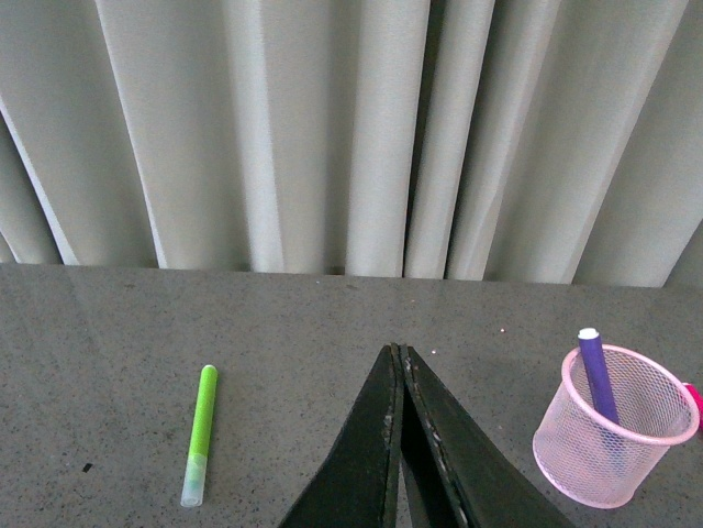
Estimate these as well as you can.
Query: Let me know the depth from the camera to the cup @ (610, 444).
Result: roughly 30 cm
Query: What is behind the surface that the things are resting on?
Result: Pale grey curtains hang in folds behind it.
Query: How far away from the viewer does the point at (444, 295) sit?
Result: roughly 57 cm
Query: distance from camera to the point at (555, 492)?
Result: roughly 35 cm
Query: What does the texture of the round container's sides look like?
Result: The sides are a fine, see-through mesh.
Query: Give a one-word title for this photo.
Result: Tabletop
